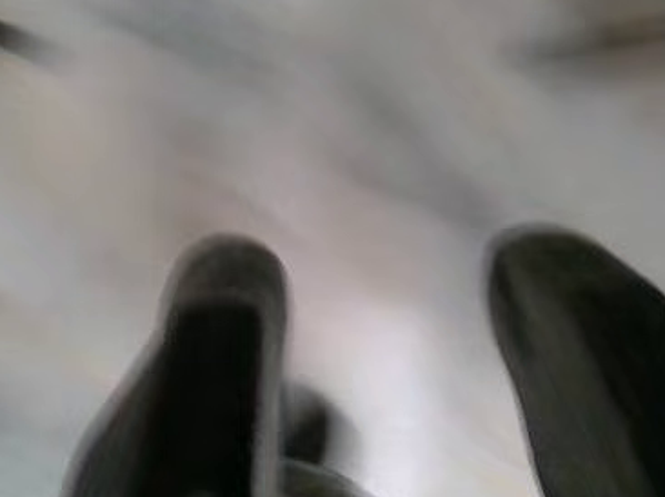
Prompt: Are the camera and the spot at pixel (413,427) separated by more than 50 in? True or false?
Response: false

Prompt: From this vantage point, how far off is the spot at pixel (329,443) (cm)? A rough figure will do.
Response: 62

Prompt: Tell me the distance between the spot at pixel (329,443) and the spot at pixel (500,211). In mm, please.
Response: 276

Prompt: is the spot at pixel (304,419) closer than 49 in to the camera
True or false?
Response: true

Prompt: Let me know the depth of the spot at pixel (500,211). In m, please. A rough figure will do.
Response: 0.72

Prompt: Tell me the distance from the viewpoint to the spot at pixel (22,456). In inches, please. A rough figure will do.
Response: 24

